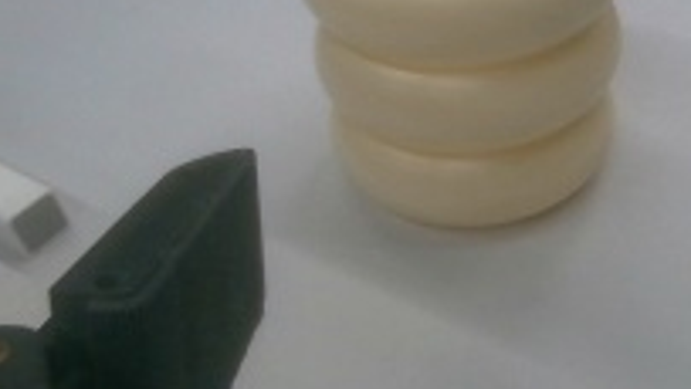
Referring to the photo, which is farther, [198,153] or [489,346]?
[198,153]

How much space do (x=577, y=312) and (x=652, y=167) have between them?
74 millimetres

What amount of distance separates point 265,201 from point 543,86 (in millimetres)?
118

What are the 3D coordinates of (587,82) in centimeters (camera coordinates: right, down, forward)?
(7.5, -3.5, 21.9)

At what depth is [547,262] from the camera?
23.6 centimetres

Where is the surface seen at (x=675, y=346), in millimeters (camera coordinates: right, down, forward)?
(95, 44, 204)

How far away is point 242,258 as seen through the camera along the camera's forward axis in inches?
3.53

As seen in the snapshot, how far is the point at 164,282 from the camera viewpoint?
7.1 centimetres

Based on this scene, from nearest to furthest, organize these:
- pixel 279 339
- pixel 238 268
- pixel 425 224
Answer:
pixel 238 268
pixel 279 339
pixel 425 224

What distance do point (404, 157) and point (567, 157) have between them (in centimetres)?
5.3

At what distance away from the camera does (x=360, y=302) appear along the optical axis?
0.777ft

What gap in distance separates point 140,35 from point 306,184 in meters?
0.161

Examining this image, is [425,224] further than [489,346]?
Yes

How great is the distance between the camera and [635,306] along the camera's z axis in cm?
21.7

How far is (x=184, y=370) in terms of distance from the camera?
76 mm

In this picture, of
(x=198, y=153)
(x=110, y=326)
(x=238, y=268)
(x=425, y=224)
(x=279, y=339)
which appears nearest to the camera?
(x=110, y=326)

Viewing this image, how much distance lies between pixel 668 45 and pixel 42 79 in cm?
29.7

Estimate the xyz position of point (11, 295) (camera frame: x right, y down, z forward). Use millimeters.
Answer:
(-111, 33, 265)

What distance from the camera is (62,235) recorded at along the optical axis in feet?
0.933

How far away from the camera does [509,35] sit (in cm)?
19.5

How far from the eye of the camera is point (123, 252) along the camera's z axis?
0.076m

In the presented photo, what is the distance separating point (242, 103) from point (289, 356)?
141mm
